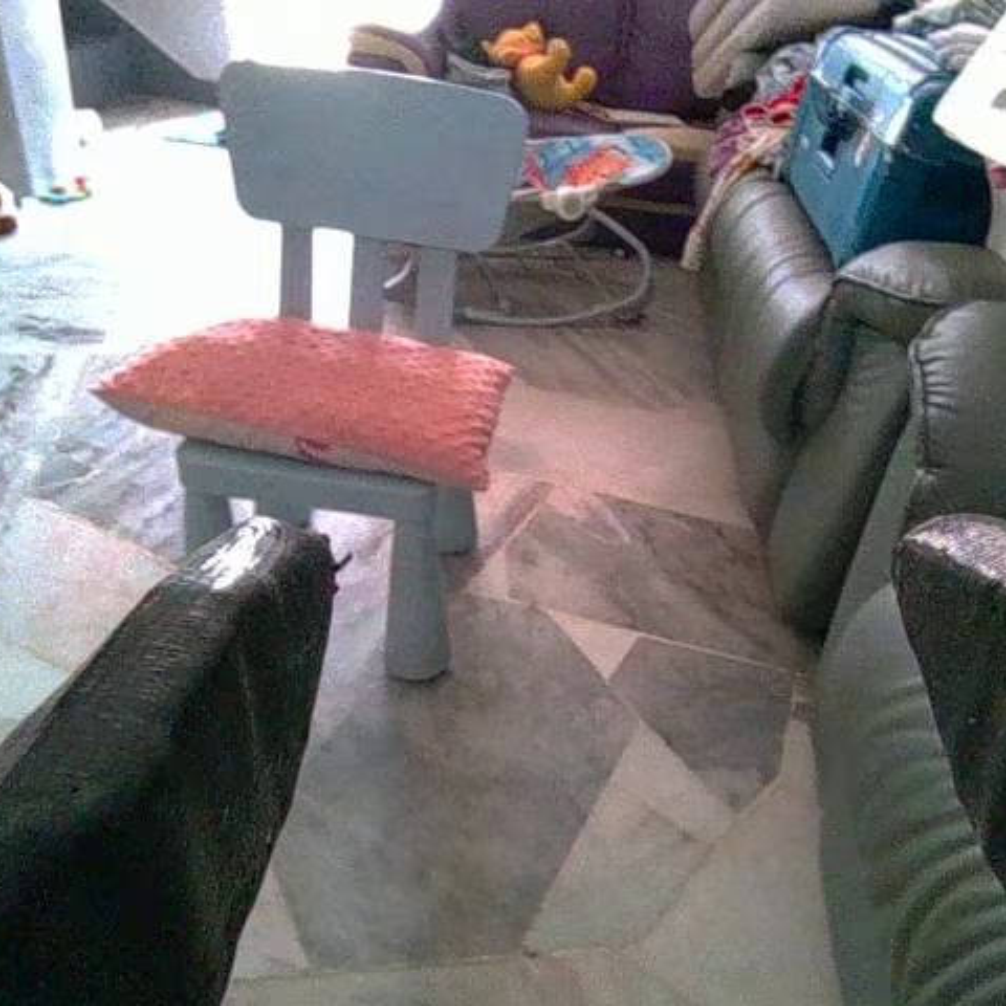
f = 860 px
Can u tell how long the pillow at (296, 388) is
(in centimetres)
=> 40.5 cm.
